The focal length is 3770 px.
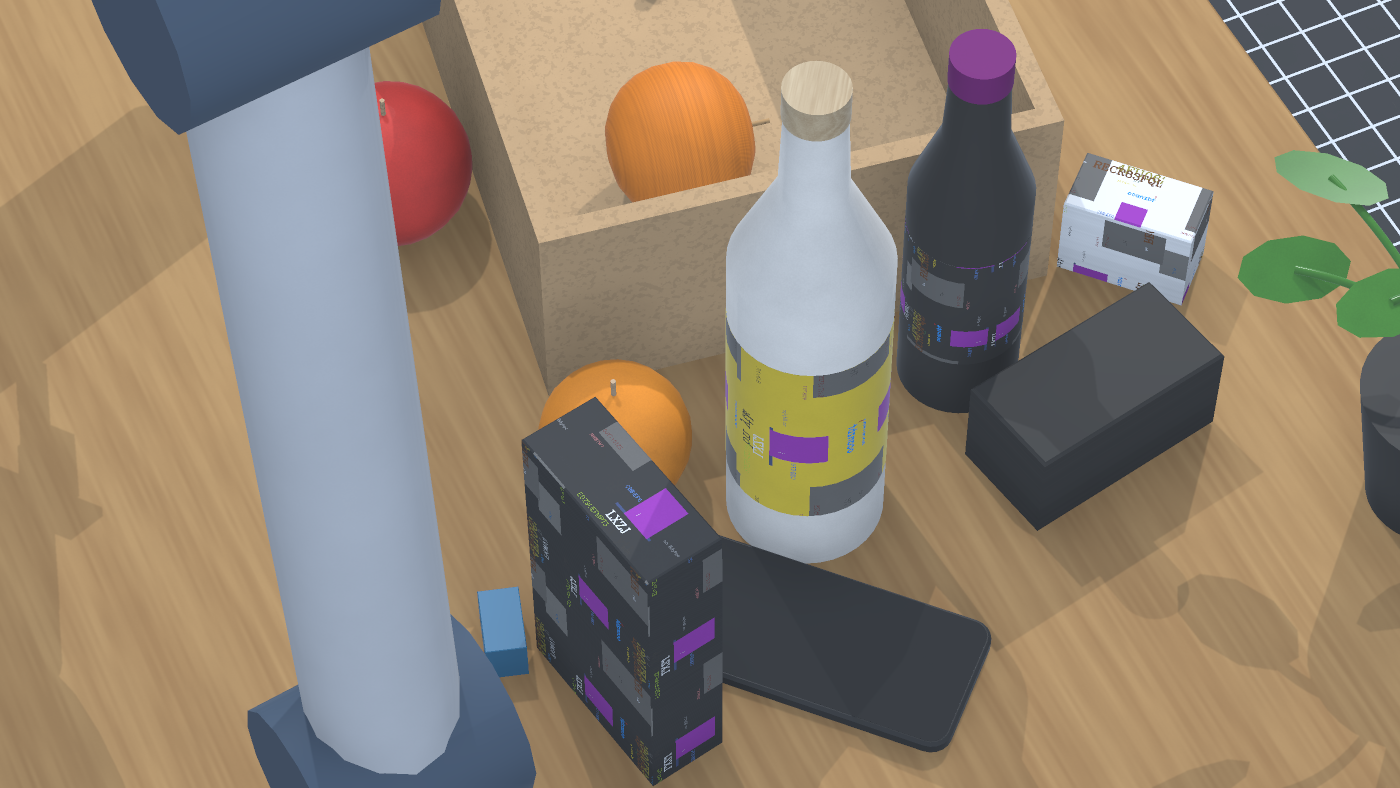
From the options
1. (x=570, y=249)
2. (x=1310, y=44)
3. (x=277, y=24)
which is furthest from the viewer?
(x=1310, y=44)

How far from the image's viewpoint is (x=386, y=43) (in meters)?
1.99

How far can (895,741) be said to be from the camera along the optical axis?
5.689 feet

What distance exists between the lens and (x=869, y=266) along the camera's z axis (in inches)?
64.66

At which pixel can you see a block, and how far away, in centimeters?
(1093,405), 178.0 centimeters

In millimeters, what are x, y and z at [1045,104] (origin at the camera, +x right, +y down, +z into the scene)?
(166, -139, 1806)

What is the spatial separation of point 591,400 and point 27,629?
0.32 m

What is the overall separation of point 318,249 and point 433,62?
673 millimetres

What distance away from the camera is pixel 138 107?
1.97m

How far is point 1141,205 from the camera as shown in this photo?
6.093 feet

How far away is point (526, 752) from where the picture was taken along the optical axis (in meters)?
1.61

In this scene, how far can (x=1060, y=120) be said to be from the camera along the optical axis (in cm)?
180.0

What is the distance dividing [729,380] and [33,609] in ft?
1.15

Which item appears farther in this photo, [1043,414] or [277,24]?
[1043,414]

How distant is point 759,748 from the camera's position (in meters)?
1.73

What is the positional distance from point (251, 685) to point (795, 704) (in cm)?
25.4

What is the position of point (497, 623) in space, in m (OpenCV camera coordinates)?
(-0.094, 0.106, 1.748)

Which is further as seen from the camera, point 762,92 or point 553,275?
point 762,92
